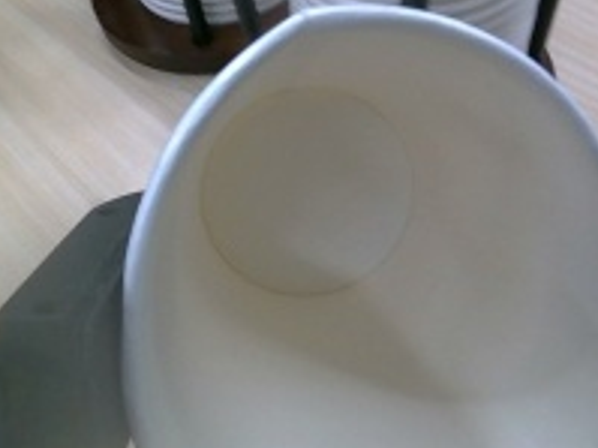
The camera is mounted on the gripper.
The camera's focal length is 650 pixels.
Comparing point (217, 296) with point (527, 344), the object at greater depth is point (217, 296).
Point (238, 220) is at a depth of 0.135 m.
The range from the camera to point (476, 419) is 0.095 m.
